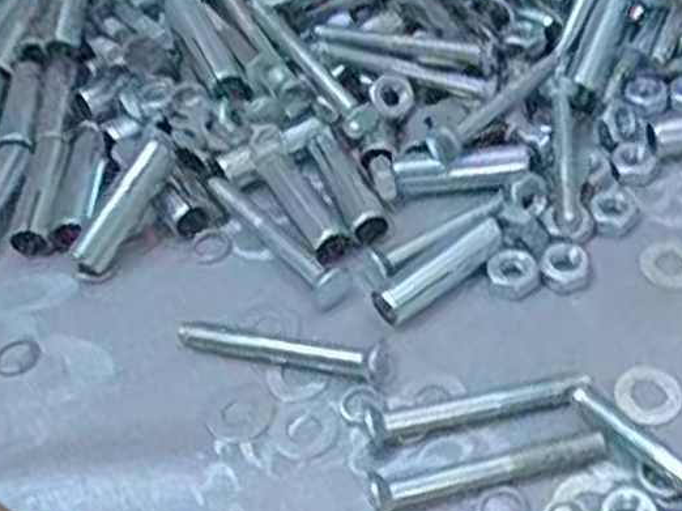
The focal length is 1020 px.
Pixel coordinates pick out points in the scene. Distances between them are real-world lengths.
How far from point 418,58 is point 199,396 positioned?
120 millimetres

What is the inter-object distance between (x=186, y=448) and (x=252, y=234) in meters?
0.070

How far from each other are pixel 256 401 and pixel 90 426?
4.1cm

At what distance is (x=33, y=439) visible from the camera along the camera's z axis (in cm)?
26.1

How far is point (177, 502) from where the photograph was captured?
0.242 meters

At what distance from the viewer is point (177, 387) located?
0.866 ft

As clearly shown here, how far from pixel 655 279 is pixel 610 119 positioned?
0.189 ft

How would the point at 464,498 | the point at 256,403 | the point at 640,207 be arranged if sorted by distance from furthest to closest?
the point at 640,207 → the point at 256,403 → the point at 464,498

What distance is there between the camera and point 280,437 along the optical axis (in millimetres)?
251

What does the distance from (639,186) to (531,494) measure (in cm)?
10.3

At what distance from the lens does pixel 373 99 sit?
1.004 ft

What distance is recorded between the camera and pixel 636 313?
0.262m

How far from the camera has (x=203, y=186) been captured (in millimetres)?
299

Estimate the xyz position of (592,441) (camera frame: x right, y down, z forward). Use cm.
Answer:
(5.8, 4.3, 23.4)

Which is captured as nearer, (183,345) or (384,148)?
(183,345)

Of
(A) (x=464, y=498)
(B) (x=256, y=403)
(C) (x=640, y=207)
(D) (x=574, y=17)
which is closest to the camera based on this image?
(A) (x=464, y=498)

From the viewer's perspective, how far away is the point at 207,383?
26.5 cm

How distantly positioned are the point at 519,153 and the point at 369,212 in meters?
0.048

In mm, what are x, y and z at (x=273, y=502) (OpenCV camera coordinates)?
(-15, 57, 239)

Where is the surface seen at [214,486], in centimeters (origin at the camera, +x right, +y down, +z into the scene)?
(-2.9, 5.4, 24.3)

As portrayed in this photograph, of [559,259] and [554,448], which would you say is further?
[559,259]

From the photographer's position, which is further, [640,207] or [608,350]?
[640,207]

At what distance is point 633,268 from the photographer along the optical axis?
271 mm
